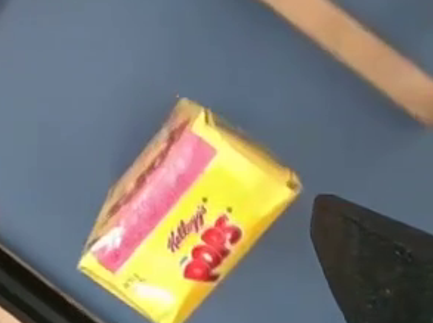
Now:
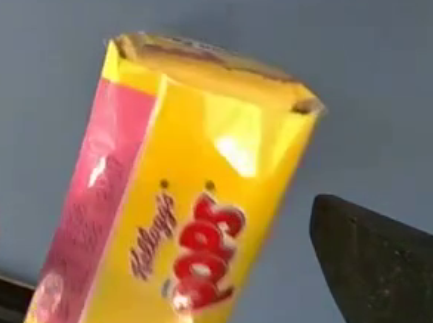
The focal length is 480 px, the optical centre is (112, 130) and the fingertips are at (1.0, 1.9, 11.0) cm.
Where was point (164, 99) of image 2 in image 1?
[222, 154]
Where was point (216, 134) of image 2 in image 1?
[242, 183]
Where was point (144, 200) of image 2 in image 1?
[190, 205]
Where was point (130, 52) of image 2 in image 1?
[211, 122]
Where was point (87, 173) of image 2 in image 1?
[161, 178]
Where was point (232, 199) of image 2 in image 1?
[238, 222]
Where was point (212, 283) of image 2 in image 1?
[209, 267]
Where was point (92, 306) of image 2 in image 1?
[134, 258]
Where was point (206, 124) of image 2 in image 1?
[239, 175]
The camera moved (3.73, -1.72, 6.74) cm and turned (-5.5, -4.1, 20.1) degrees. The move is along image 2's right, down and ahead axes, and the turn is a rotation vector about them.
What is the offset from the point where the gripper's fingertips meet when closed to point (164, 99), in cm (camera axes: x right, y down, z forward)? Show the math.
Match in image 1: (222, 154)
Lens distortion: small
Without the rotation = (222, 154) rotated by (5.5, 4.1, -20.1) degrees = (252, 63)
Parallax in x = 252 - 164 = 88 px
Pixels from centre = 252 - 112 = 140 px
Depth = (focal length · move right - pixels from centre · move ahead) / parallax = (480 · 3.73 - 140 · 6.74) / 88 = (1790.4 - 943.6) / 88 = 846.8 / 88 = 9.6 cm
Right of the camera = (x - centre x) · depth / focal length = (164 - 112) · 9.6 / 480 = 1.0 cm
Down from the camera = (y - centre y) · depth / focal length = (99 - 130) · 9.6 / 480 = -0.6 cm
From the fingertips = (right, down, depth) - fingertips = (1.0, -0.6, 9.6) - (1.0, 1.9, 11.0) = (0.0, -2.5, -1.4) cm
Between the fingers? no
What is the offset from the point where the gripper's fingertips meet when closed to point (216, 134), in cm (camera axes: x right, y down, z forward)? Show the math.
Match in image 1: (242, 183)
Lens distortion: small
Without the rotation = (242, 183) rotated by (5.5, 4.1, -20.1) degrees = (281, 83)
Parallax in x = 281 - 216 = 65 px
Pixels from centre = 281 - 112 = 169 px
Depth = (focal length · move right - pixels from centre · move ahead) / parallax = (480 · 3.73 - 169 · 6.74) / 65 = (1790.4 - 1139.06) / 65 = 651.34 / 65 = 10.0 cm
Right of the camera = (x - centre x) · depth / focal length = (216 - 112) · 10.0 / 480 = 2.2 cm
Down from the camera = (y - centre y) · depth / focal length = (134 - 130) · 10.0 / 480 = 0.1 cm
From the fingertips = (right, down, depth) - fingertips = (2.2, 0.1, 10.0) - (1.0, 1.9, 11.0) = (1.2, -1.8, -1.0) cm
Between the fingers? no
